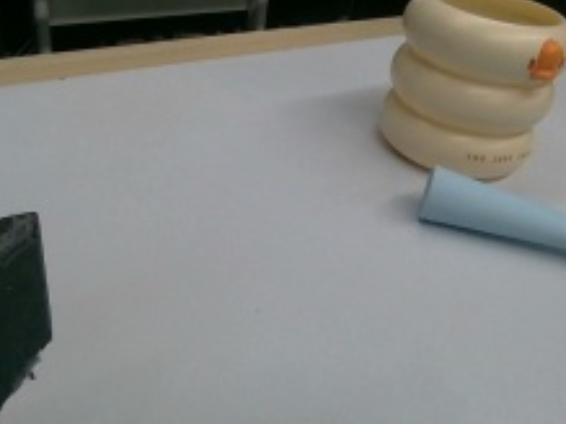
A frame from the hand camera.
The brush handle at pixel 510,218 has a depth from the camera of 30.3 centimeters.
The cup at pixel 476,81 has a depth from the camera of 32.2 centimeters.
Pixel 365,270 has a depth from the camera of 28.0 centimeters.
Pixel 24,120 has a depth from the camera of 34.4 centimeters.
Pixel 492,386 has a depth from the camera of 23.3 centimeters.
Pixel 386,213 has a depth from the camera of 32.2 centimeters.
